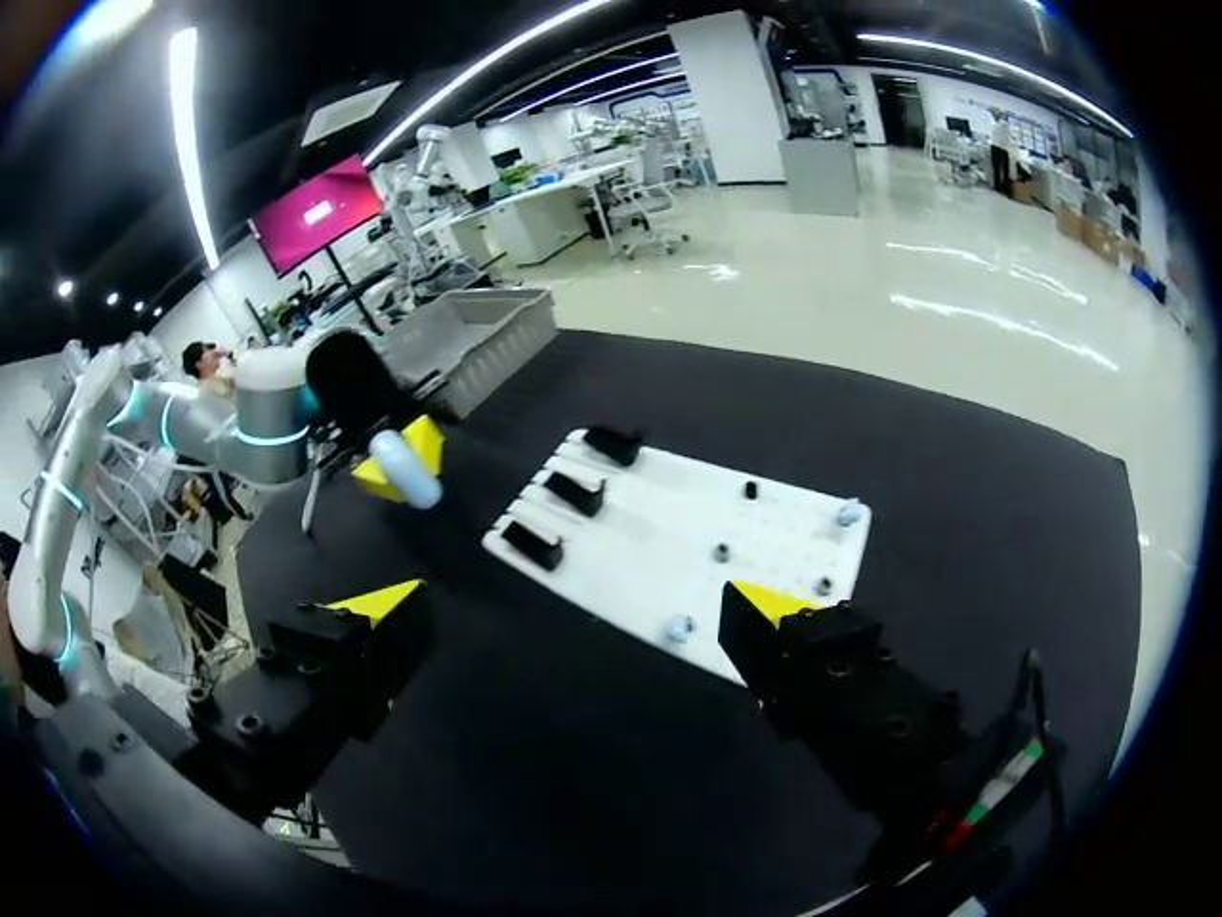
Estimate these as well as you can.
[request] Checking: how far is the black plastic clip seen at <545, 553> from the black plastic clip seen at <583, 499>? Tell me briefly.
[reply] Just about 0.056 metres.
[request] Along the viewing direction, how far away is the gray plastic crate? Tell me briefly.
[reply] I'd estimate 0.770 metres.
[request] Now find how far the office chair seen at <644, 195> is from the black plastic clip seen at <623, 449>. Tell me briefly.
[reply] They're about 3.197 metres apart.
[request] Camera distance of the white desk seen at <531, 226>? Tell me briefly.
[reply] About 3.337 metres.
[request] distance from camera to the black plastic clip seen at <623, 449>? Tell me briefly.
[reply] Roughly 0.357 metres.
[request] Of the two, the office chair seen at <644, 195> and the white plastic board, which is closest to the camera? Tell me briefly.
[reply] I'd say the white plastic board.
